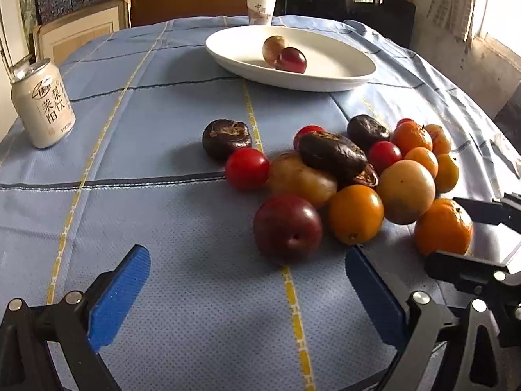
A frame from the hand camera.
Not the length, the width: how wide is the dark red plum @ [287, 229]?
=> 37 mm
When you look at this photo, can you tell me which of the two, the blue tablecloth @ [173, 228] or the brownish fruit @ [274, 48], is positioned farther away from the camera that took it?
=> the brownish fruit
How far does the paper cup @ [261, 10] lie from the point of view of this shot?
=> 462 mm
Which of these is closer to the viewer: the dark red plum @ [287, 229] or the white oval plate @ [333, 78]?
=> the dark red plum
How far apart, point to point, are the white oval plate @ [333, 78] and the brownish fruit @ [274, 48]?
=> 101 mm
